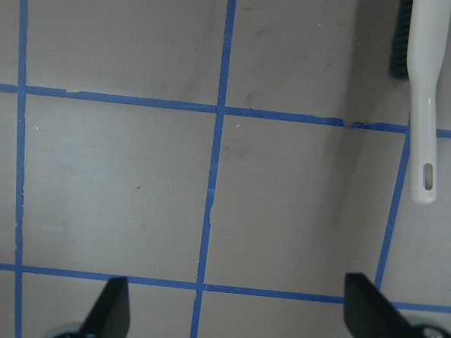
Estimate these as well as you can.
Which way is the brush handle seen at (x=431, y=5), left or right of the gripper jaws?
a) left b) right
b)

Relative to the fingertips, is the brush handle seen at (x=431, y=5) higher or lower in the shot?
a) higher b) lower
a)

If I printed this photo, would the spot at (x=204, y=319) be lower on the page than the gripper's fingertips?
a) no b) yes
b)

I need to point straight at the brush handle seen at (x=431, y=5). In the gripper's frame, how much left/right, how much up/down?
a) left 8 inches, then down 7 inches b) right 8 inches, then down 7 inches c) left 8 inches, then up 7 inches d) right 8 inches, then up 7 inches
d)

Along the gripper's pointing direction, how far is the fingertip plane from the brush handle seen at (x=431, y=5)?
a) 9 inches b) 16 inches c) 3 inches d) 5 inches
a)

